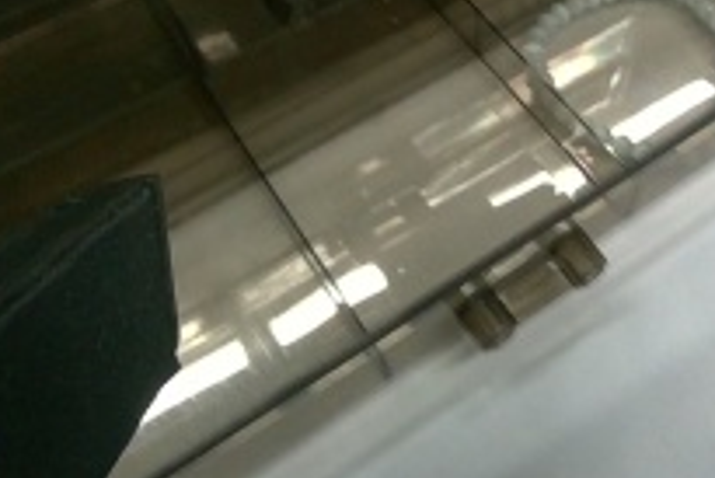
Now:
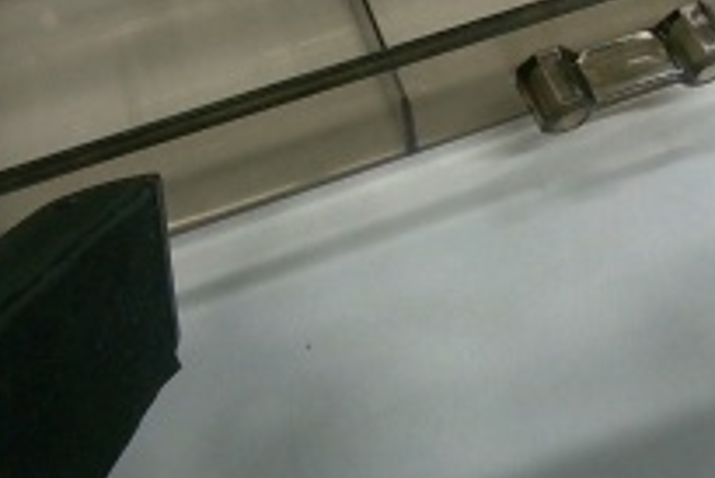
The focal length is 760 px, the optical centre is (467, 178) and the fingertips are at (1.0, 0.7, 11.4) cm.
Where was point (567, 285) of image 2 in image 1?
[526, 457]
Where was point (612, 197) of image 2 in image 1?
[543, 377]
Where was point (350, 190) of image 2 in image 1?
[350, 419]
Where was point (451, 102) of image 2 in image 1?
[413, 342]
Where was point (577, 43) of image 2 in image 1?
[495, 278]
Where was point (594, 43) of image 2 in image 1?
[506, 271]
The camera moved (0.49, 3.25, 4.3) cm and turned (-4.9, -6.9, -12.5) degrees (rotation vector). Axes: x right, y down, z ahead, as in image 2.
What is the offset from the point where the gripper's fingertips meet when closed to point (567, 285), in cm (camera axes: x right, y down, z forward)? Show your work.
Same point in image 1: (526, 457)
Lens distortion: small
With the camera's turn undone = (526, 457) rotated by (4.9, 6.9, 12.5) degrees = (561, 404)
Shift in y = 404 - 285 = 119 px
Pixels from centre = 404 - 178 = 226 px
Depth = (focal length * move down - pixels from centre * move ahead) / shift = (760 * 3.25 - 226 * 4.3) / 119 = (2470 - 971.8) / 119 = 1498.2 / 119 = 12.6 cm
Right of the camera = (x - centre x) * depth / focal length = (567 - 467) * 12.6 / 760 = 1.7 cm
Down from the camera = (y - centre y) * depth / focal length = (285 - 178) * 12.6 / 760 = 1.8 cm
Offset = (right, down, depth) - fingertips = (1.7, 1.8, 12.6) - (1.0, 0.7, 11.4) = (0.7, 1.1, 1.2) cm
Would the fingertips close on that exact spot? maybe
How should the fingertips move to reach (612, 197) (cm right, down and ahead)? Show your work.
Same point in image 1: (543, 377)
Lens distortion: small
With the camera's turn undone = (543, 377) rotated by (4.9, 6.9, 12.5) degrees = (596, 333)
Shift in y = 333 - 197 = 136 px
Pixels from centre = 333 - 178 = 155 px
Depth = (focal length * move down - pixels from centre * move ahead) / shift = (760 * 3.25 - 155 * 4.3) / 136 = (2470 - 666.5) / 136 = 1803.5 / 136 = 13.3 cm
Right of the camera = (x - centre x) * depth / focal length = (612 - 467) * 13.3 / 760 = 2.5 cm
Down from the camera = (y - centre y) * depth / focal length = (197 - 178) * 13.3 / 760 = 0.3 cm
Offset = (right, down, depth) - fingertips = (2.5, 0.3, 13.3) - (1.0, 0.7, 11.4) = (1.5, -0.4, 1.9) cm
Would the fingertips close on that exact spot? no
